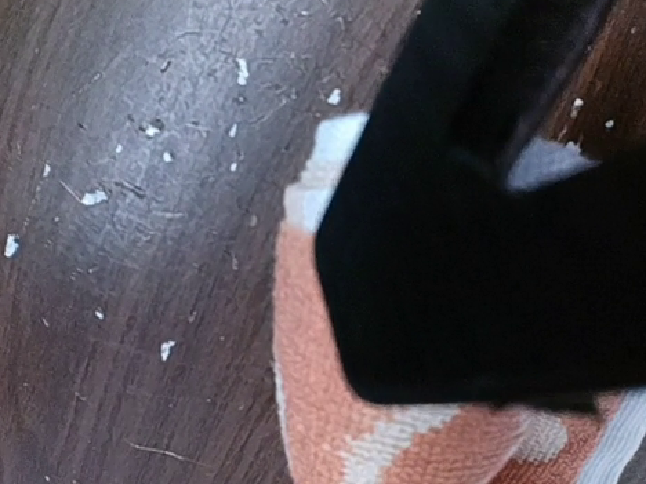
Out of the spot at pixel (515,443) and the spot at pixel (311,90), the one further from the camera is the spot at pixel (311,90).
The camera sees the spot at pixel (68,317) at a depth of 11 cm.
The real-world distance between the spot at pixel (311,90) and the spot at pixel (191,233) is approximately 4 cm.
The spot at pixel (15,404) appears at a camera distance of 12 cm.
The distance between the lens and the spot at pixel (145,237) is 11 cm.
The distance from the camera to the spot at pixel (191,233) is 11 cm.
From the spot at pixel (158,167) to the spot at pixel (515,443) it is 9 cm.
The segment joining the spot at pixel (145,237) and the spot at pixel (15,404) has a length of 8 cm.
